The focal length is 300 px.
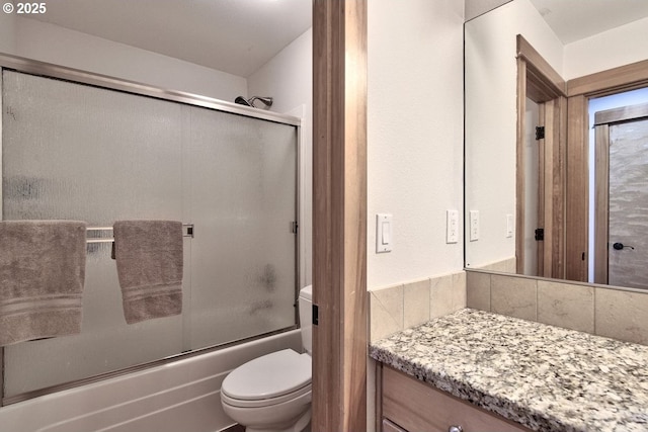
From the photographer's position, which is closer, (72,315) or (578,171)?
(578,171)

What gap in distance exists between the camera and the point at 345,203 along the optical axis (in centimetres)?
70

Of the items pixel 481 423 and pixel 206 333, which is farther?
pixel 206 333

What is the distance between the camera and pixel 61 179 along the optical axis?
1460 mm

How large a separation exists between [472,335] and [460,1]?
3.85 feet

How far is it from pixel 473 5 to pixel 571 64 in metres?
0.42

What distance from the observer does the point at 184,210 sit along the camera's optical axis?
1.85 m

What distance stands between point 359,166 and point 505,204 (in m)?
0.72

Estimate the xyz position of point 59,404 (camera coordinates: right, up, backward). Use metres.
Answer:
(-1.23, -0.87, -1.37)

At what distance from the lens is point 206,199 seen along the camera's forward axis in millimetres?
1933

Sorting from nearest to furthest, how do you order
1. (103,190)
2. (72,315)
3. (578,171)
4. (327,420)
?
(327,420) → (578,171) → (72,315) → (103,190)

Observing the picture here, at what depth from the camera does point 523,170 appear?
105 centimetres

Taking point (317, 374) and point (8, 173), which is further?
point (8, 173)

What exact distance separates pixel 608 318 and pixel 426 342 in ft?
1.67

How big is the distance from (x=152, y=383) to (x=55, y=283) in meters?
0.74

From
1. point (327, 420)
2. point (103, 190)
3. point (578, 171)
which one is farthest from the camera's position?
point (103, 190)

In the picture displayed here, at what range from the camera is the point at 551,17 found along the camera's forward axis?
97cm

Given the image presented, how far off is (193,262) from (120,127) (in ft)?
2.87

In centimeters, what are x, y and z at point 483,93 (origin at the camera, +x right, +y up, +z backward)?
(61, 47, -112)

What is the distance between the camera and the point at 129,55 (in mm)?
2316

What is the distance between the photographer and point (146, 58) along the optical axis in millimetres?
2389

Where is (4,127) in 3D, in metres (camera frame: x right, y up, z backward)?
(-1.41, 0.39, -1.30)

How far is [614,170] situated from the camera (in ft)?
2.74
